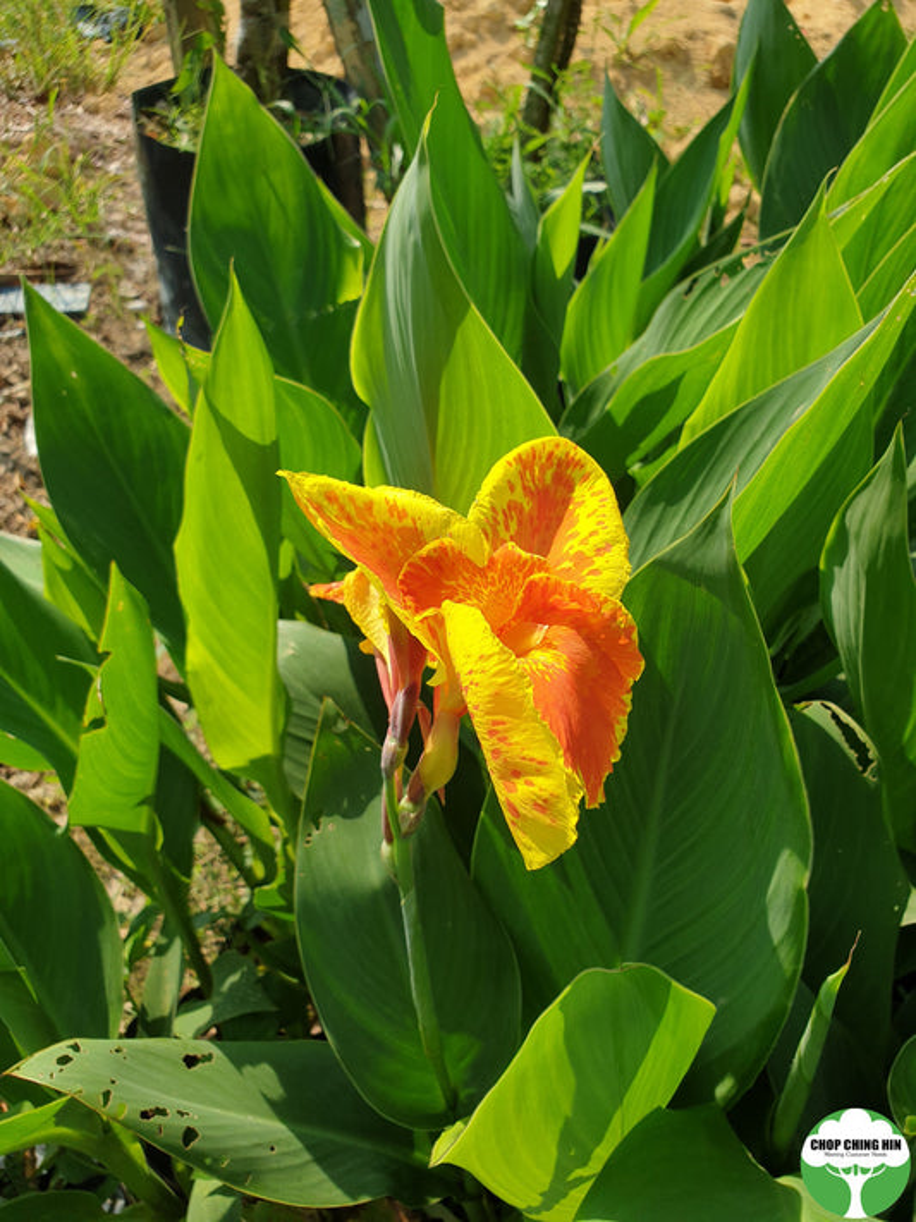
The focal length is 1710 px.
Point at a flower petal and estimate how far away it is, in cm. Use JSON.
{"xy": [514, 739], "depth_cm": 53.8}
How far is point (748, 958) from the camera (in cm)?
71.2
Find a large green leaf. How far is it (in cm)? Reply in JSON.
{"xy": [681, 825], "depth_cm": 72.2}
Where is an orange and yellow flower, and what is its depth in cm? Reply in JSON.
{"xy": [497, 626], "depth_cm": 57.5}
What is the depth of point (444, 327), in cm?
76.8
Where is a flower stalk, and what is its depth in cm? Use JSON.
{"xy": [416, 940], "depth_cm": 65.3}
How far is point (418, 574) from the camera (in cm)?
56.3
